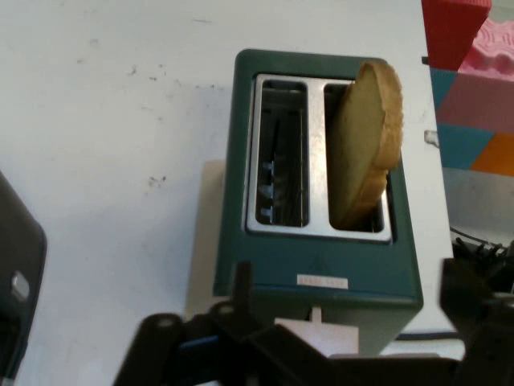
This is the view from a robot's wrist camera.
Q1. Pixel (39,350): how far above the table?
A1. 0 millimetres

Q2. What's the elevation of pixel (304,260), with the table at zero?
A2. 157 millimetres

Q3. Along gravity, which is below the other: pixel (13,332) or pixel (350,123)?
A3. pixel (13,332)

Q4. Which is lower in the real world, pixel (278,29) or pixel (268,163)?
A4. pixel (278,29)

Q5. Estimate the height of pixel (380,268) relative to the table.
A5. 157 millimetres

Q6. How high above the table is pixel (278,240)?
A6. 157 millimetres

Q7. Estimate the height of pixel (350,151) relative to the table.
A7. 153 millimetres

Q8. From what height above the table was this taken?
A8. 422 millimetres

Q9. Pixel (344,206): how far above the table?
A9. 137 millimetres

